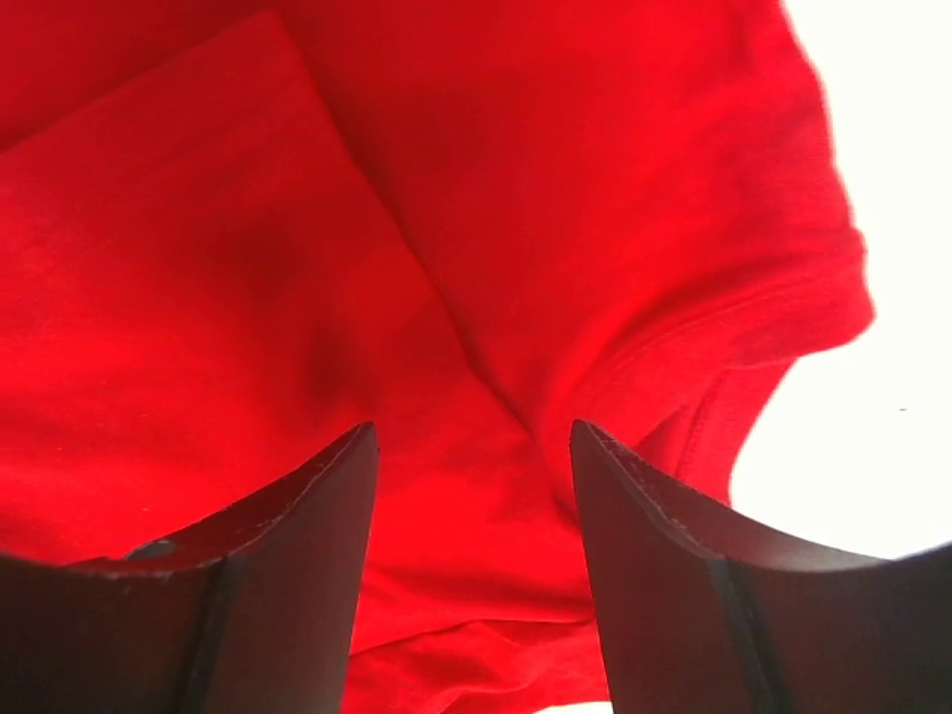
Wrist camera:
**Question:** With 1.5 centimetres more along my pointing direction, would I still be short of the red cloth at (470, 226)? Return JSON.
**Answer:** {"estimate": true}

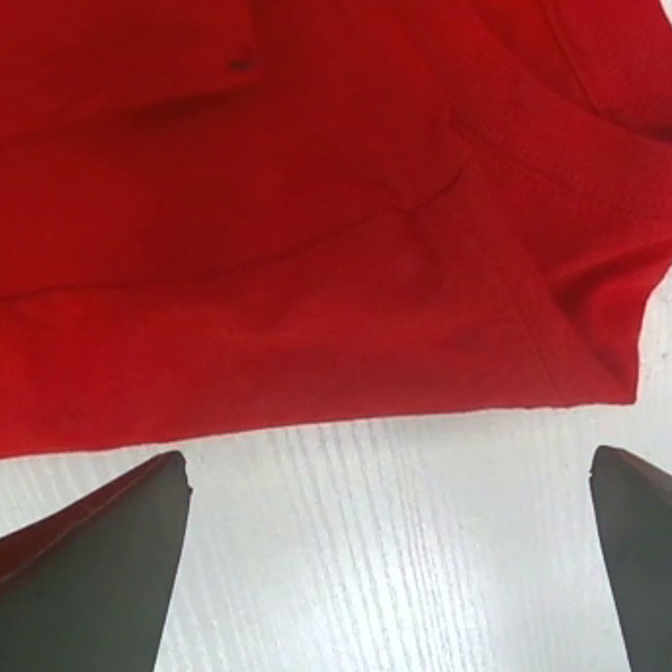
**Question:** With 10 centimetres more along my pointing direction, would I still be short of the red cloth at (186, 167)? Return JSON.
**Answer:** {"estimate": false}

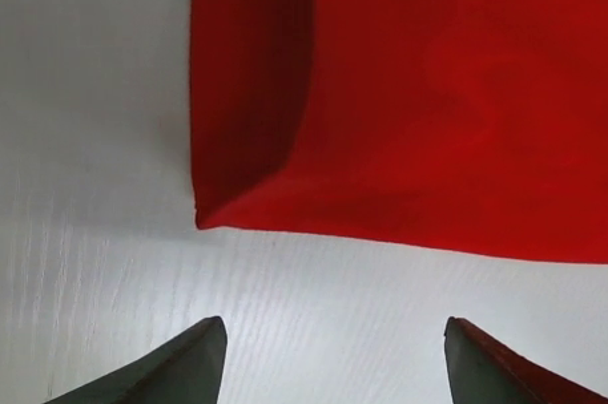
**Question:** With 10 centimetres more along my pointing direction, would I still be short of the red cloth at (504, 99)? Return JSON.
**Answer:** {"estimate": false}

